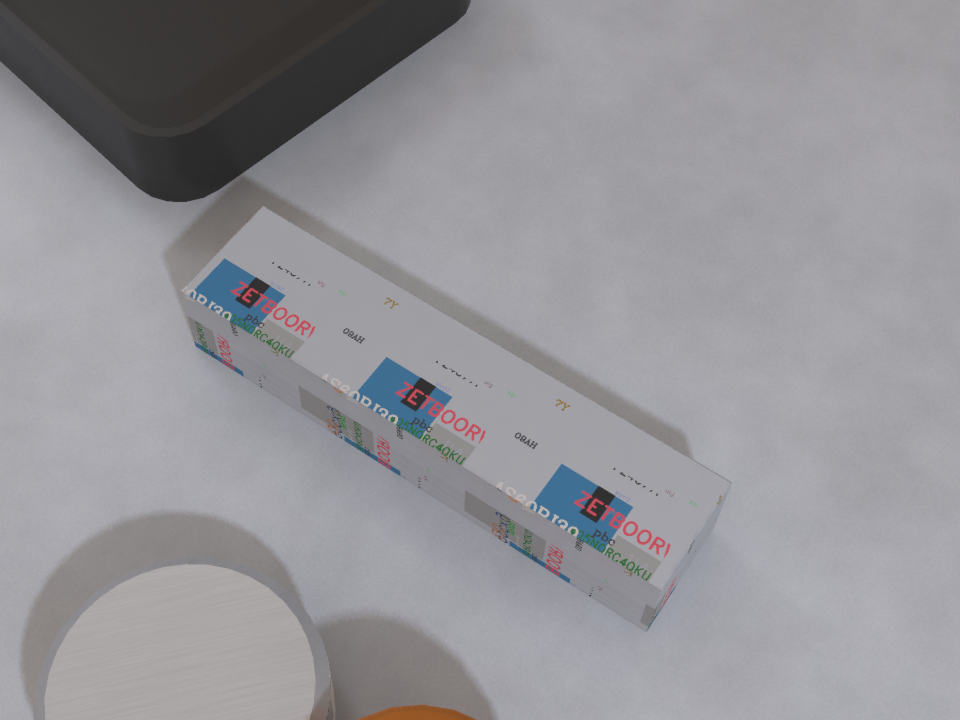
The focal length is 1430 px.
Is the spot at <54, 30> or is the spot at <183, 619> the farther one from the camera?
Answer:
spot at <54, 30>
Estimate the camera's range to the box at <457, 415>. Give it in centimeters.
Answer:
45.6
Compared with the spot at <388, 84>, is the spot at <918, 657> farther from the camera?
Answer:
no
Compare the depth of the spot at <327, 432> and the spot at <195, 584>; which is closer to the camera?
Answer:
spot at <195, 584>
